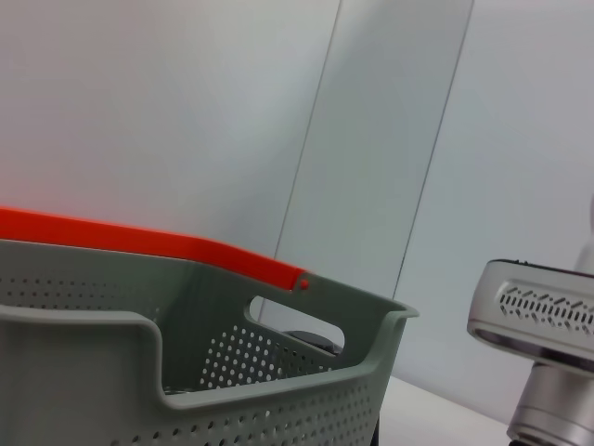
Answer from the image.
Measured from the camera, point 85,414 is 0.207 m away.
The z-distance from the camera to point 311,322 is 0.810 m.
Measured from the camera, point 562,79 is 0.875 m away.
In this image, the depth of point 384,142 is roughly 0.844 m.
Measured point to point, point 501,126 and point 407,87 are 0.183 m apart.
